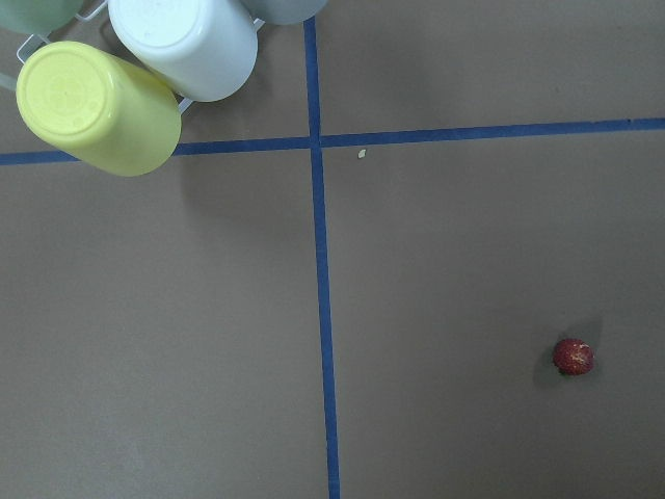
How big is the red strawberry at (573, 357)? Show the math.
Physical size ≈ 2.8 cm
Endpoints: (573, 339), (573, 374)
Size in the image = 374 - 339 = 35 px
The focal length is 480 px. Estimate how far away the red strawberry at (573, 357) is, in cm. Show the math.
Depth = focal length * physical size / size in the image = 480 * 2.8 / 35 = 38.4 cm
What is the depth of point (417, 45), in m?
0.40
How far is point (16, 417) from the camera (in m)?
0.43
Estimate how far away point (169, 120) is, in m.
0.32
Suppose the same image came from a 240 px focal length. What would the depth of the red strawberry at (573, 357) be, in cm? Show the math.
Depth = focal length * physical size / size in the image = 240 * 2.8 / 35 = 19.2 cm
